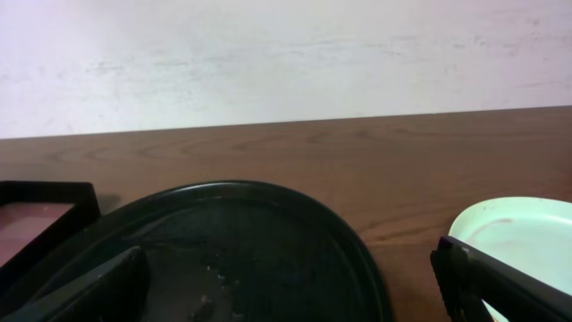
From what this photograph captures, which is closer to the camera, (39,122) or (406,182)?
(406,182)

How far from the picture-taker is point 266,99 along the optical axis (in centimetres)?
59.5

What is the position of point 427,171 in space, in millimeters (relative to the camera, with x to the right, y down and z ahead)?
(208, 17, 418)

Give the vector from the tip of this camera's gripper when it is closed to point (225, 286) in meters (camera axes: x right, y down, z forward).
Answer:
(-0.056, 0.088, 0.186)

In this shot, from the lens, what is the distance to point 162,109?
621mm

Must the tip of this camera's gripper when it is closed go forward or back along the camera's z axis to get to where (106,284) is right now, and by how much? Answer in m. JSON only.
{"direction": "back", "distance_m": 0.020}

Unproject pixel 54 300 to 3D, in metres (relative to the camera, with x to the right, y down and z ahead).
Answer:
(-0.050, 0.031, 0.062)

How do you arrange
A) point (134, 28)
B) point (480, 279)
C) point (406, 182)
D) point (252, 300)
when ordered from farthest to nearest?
point (134, 28) → point (406, 182) → point (252, 300) → point (480, 279)

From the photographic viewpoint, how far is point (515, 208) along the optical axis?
30.9 cm

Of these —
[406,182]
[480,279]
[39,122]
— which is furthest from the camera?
[39,122]

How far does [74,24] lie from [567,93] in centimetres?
94.5

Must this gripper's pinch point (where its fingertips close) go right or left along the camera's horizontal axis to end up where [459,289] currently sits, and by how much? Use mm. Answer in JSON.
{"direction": "right", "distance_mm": 51}

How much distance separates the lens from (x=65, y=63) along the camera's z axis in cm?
58.4

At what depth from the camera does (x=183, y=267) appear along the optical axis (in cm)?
30.4

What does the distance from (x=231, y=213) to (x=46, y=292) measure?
0.660 feet

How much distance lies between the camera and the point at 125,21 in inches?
21.14

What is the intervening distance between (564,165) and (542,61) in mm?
238

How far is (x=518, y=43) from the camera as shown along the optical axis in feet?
1.67

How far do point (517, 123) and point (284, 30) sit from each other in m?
0.45

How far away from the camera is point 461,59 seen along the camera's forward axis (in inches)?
20.87

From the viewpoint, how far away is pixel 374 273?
0.889 ft

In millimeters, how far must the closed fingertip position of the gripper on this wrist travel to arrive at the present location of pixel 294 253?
222

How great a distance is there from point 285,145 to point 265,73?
15.4cm

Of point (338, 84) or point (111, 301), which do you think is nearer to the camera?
point (111, 301)

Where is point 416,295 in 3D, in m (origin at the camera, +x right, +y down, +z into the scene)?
(0.120, 0.122, 0.259)

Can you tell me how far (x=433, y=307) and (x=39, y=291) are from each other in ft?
1.24

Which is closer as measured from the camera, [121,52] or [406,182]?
[406,182]
